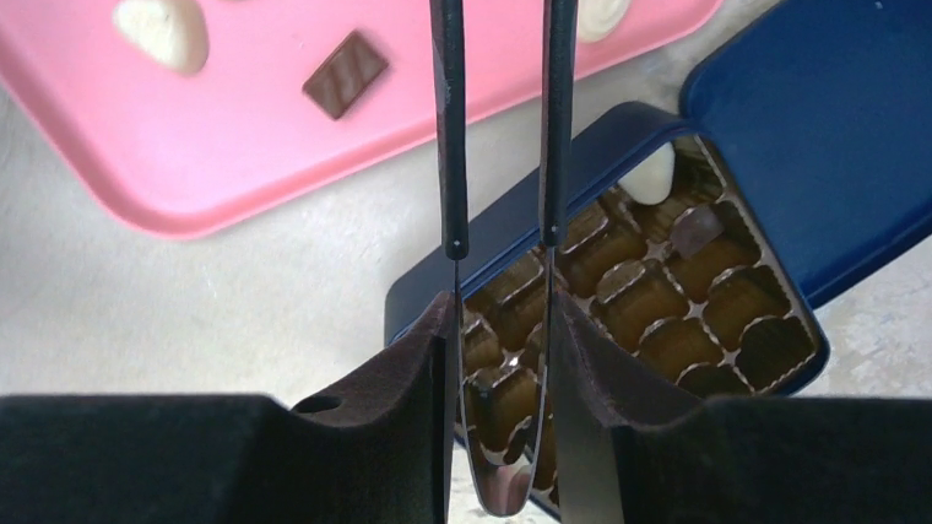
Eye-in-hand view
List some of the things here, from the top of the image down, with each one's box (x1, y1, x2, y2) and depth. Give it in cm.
- brown chocolate tray: [464, 135, 822, 509], 26.6 cm
- white chocolate: [618, 142, 676, 205], 26.1 cm

